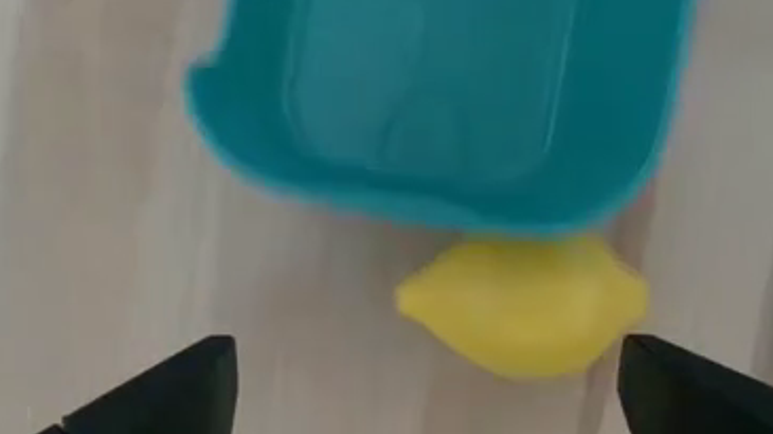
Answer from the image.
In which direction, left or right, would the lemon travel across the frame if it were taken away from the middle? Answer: right
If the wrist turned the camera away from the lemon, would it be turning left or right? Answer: left
